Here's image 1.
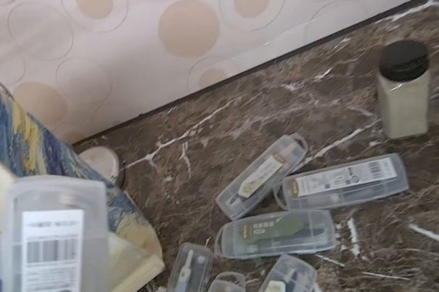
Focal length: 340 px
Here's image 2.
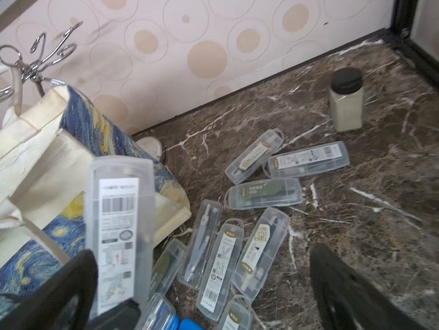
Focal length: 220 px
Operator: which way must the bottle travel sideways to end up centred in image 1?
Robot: Left
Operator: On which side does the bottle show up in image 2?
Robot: Right
